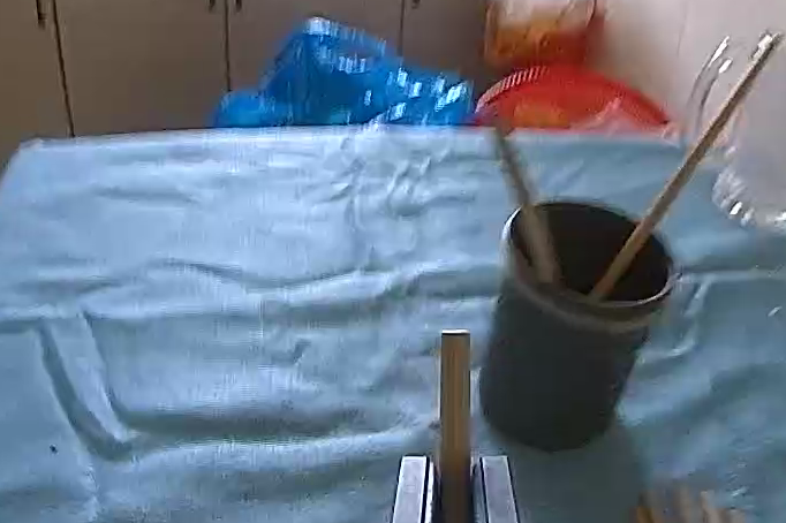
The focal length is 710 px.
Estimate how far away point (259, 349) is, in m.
0.385
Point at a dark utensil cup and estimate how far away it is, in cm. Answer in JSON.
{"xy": [560, 350], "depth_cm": 31.3}
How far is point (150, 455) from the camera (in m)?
0.317
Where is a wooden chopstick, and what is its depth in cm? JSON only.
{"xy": [630, 247], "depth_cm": 33.5}
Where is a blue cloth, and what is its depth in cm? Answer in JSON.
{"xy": [169, 381], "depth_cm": 35.6}
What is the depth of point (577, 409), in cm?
33.8
